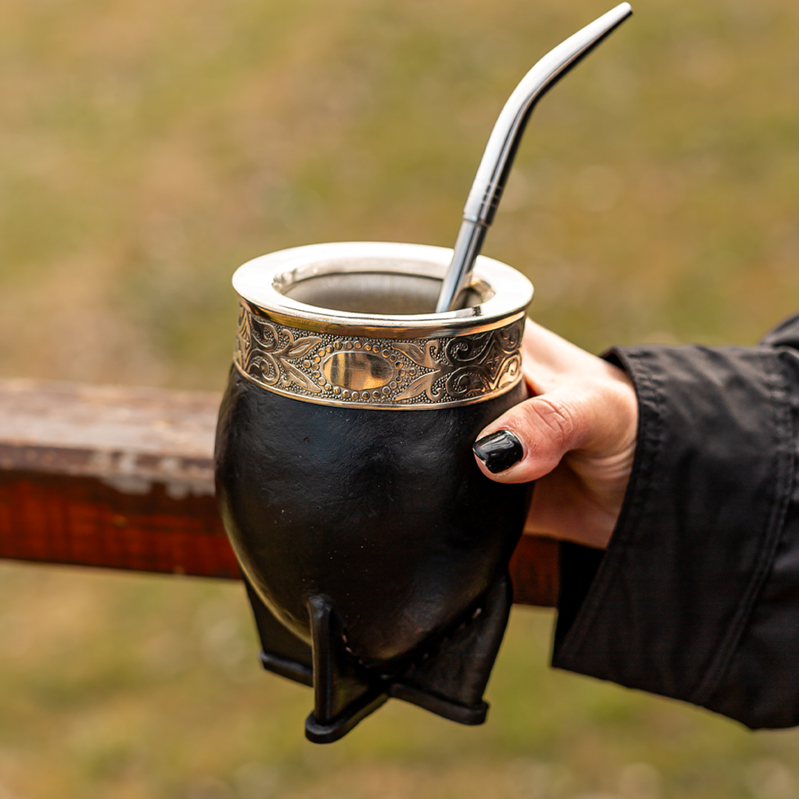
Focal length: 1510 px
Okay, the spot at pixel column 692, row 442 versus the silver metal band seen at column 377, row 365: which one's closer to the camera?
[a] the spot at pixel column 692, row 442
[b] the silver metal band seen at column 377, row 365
[b]

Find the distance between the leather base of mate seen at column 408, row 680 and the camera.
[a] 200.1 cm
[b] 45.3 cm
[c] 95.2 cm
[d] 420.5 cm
[b]

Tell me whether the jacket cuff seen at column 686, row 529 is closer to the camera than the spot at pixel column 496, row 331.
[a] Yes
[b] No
[b]

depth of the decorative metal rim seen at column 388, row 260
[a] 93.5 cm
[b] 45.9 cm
[b]

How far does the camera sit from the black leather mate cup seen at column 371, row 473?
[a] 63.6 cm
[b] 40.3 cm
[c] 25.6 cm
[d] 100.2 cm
[b]

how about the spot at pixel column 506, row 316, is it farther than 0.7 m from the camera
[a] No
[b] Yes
[a]

